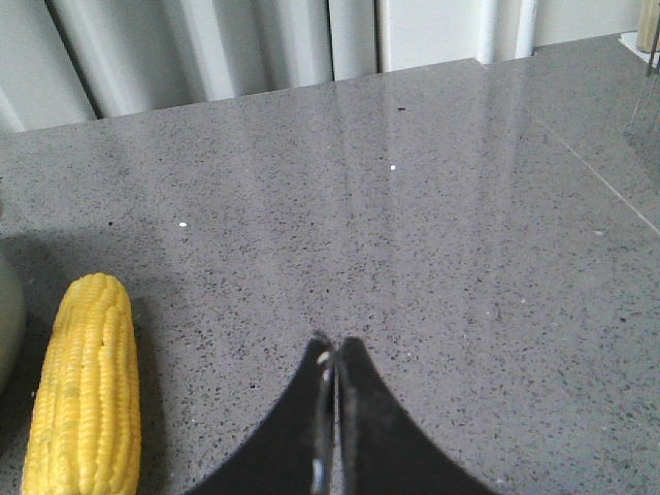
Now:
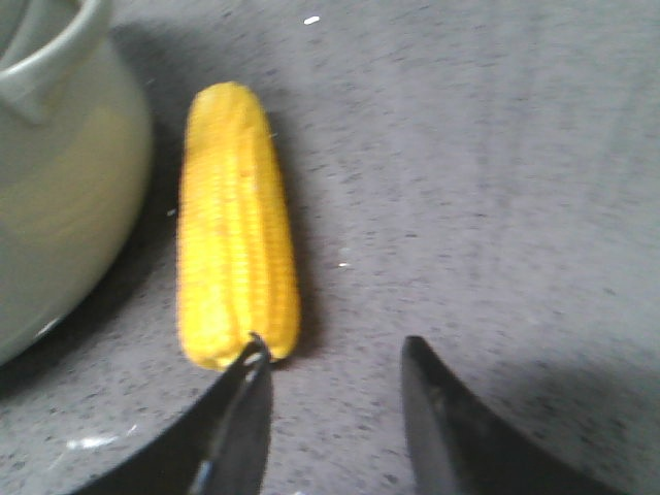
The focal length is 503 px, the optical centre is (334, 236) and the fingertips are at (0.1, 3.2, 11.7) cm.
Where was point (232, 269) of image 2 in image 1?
[76, 425]
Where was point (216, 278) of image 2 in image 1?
[59, 435]
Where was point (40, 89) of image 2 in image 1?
out of view
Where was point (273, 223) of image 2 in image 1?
[123, 384]
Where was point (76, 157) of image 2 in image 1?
out of view
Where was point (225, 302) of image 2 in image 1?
[65, 454]
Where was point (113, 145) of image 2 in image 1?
out of view
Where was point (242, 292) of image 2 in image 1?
[84, 444]
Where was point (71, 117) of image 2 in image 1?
out of view
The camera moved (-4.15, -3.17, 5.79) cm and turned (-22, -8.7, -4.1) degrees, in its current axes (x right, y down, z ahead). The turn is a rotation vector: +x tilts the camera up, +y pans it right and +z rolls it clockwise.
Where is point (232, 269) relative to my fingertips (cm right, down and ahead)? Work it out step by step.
In image 1: (76, 425)
Lens distortion: small
Without the rotation = (76, 425) rotated by (22, 8.7, 4.1) degrees = (173, 205)
Parallax in y = 205 - 269 = -64 px
Pixels from centre = 205 - 236 = -31 px
Depth = (focal length * move down - pixels from centre * move ahead) / parallax = (503 * (-3.17) - (-31) * 5.79) / (-64) = (-1594.51 - (-179.49)) / (-64) = -1415.02 / (-64) = 22.1 cm
Right of the camera = (x - centre x) * depth / focal length = (232 - 334) * 22.1 / 503 = -4.5 cm
Down from the camera = (y - centre y) * depth / focal length = (269 - 236) * 22.1 / 503 = 1.4 cm
Offset = (right, down, depth) - fingertips = (-4.5, 1.4, 22.1) - (0.1, 3.2, 11.7) = (-4.6, -1.8, 10.4) cm
Would closing now pinch that exact spot? no
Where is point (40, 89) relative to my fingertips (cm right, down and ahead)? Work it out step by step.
In image 1: out of view, so can't triangulate
Depth ≈ 18.4 cm
Right of the camera ≈ -10.6 cm
Down from the camera ≈ -5.3 cm
Offset = (right, down, depth) - fingertips = (-10.6, -5.3, 18.4) - (0.1, 3.2, 11.7) = (-10.7, -8.5, 6.7) cm
Would closing now pinch that exact spot? no
